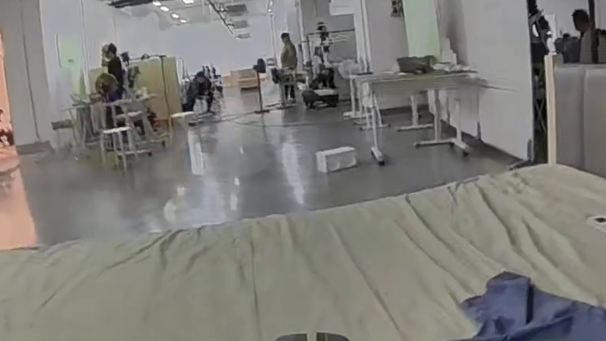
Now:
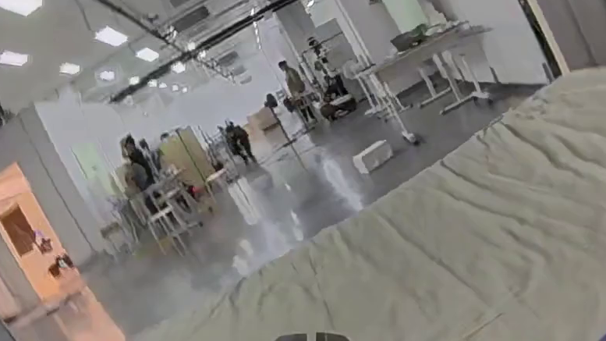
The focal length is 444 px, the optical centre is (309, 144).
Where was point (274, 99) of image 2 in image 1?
[264, 65]
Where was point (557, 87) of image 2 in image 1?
[539, 173]
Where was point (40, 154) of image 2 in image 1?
[24, 28]
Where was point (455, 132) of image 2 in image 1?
[422, 169]
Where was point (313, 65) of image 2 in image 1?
[314, 49]
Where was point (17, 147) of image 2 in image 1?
[6, 12]
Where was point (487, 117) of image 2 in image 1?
[459, 169]
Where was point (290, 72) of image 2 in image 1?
[289, 46]
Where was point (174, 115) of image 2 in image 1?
[164, 41]
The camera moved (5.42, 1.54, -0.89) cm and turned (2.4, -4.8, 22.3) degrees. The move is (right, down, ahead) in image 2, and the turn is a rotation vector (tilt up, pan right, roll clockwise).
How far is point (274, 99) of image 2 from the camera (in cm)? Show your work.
Match in image 1: (264, 65)
Lens distortion: small
Without the rotation = (264, 65) rotated by (-2.4, 4.8, -22.3) degrees = (278, 100)
Parallax in x = 278 − 274 = 4 px, too small to triangulate
Depth ≈ 797.9 cm
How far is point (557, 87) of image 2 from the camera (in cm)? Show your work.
Match in image 1: (539, 173)
Lens distortion: too large to triangulate
Depth ≈ 129.8 cm
